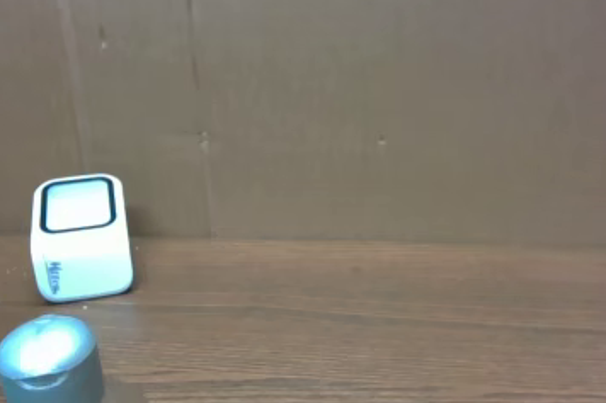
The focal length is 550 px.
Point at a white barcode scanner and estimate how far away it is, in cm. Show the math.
Pixel: (82, 259)
Edge pixels: (31, 244), (126, 231)
Apparent size = √((126 − 31)² + (244 − 231)²) = 96 px
True size ≈ 8.6 cm
Distance from the camera = focal length × true size / apparent size = 550 × 8.6 / 96 = 49.3 cm
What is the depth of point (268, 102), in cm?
58.0
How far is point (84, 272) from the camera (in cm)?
51.5
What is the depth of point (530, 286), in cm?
51.5
